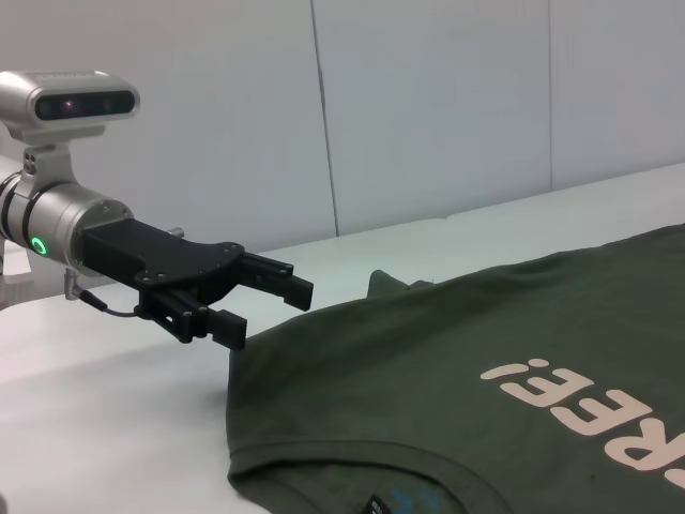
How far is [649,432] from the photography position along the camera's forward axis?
35.8 centimetres

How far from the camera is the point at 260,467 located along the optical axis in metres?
0.36

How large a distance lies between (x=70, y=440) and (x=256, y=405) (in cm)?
12.3

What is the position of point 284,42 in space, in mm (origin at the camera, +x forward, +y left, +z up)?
(855, 84, 284)

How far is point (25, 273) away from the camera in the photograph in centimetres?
79.4

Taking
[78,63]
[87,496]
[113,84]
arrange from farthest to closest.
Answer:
[78,63], [113,84], [87,496]

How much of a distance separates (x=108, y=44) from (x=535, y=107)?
632 mm

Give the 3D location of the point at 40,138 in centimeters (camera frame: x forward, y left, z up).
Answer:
(42.9, 20.2, 7.9)

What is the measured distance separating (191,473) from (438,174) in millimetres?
695

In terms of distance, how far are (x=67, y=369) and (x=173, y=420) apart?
15.4 centimetres

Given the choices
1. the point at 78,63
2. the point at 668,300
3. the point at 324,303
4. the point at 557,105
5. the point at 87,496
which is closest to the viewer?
the point at 87,496

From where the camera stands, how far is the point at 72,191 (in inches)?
17.77

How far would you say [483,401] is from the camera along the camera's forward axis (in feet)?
1.34

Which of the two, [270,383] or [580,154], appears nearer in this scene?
[270,383]

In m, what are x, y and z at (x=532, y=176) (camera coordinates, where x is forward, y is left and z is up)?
(1.055, -0.298, 0.134)

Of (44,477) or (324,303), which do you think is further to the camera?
(324,303)

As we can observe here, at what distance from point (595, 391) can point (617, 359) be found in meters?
0.05

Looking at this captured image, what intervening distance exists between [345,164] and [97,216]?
51.7 cm

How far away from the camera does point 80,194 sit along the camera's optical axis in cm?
45.0

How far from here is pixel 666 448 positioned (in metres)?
0.34

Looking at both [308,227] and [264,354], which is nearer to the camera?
[264,354]

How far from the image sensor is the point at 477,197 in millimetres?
1022

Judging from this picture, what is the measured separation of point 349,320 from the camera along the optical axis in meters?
0.54
